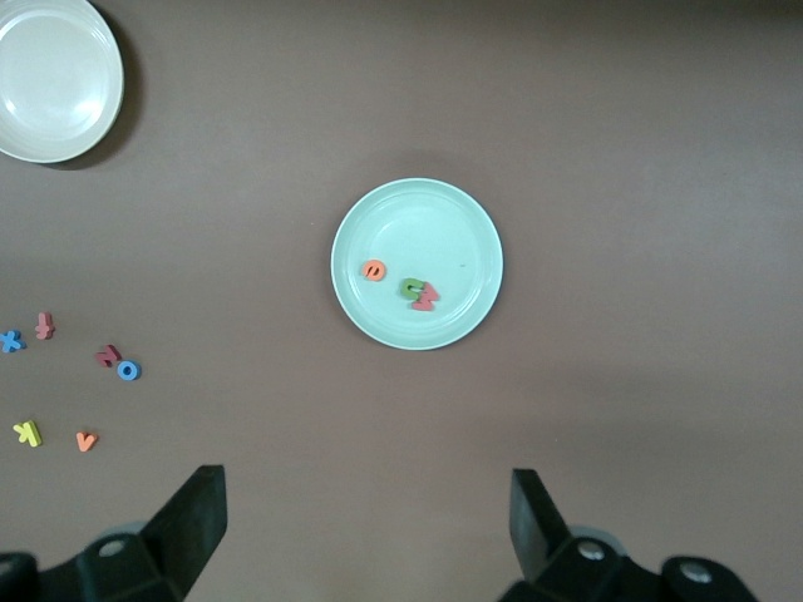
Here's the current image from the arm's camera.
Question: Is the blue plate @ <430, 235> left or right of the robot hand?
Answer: Right

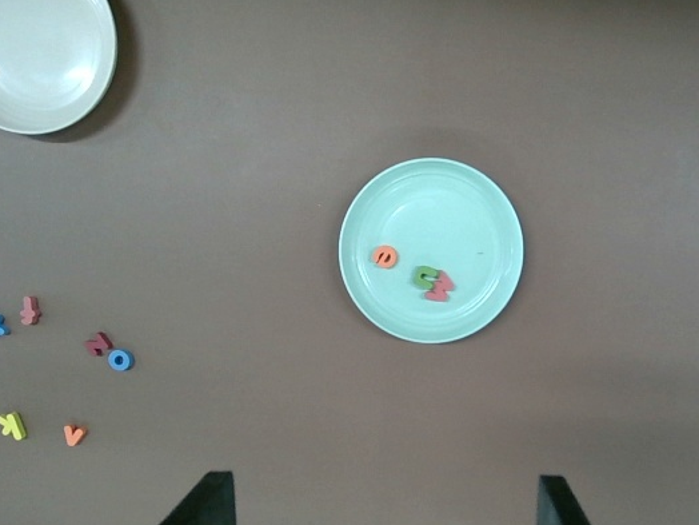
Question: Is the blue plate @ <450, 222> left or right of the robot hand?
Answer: Right

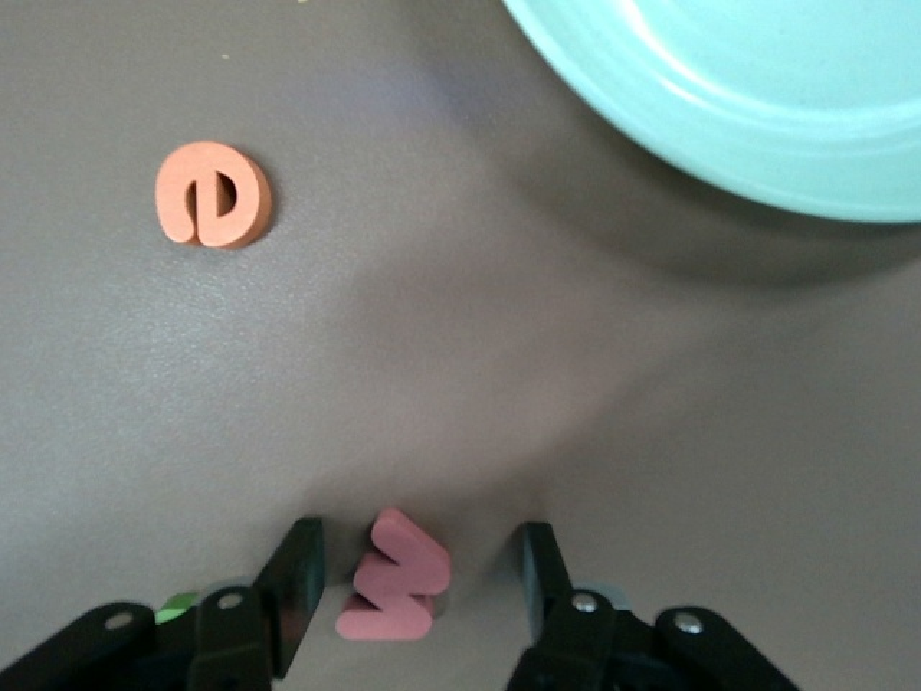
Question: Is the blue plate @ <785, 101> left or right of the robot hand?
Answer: Right

